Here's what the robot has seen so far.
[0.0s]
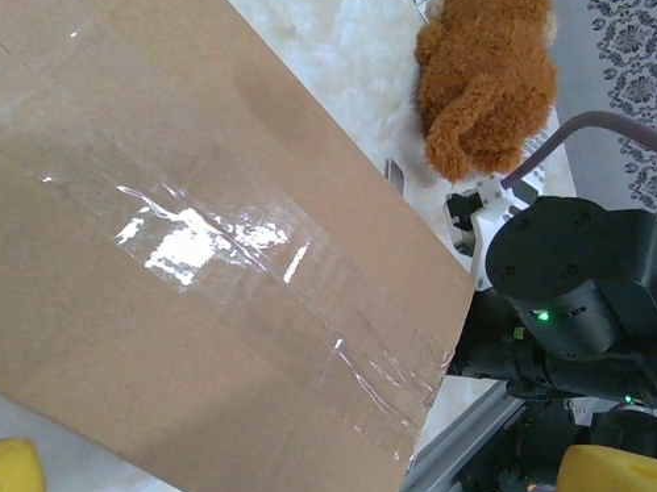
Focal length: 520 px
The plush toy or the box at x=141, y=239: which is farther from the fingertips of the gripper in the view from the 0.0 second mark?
the plush toy
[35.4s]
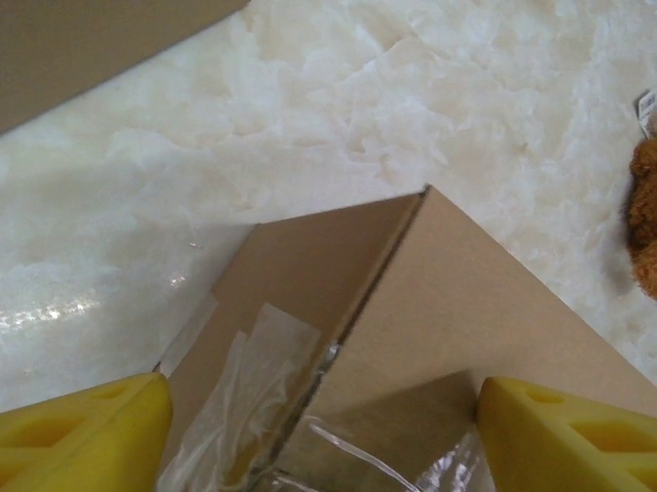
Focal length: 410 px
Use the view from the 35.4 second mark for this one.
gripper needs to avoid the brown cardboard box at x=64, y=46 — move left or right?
right
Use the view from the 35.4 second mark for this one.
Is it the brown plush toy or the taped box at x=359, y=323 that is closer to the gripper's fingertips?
the taped box
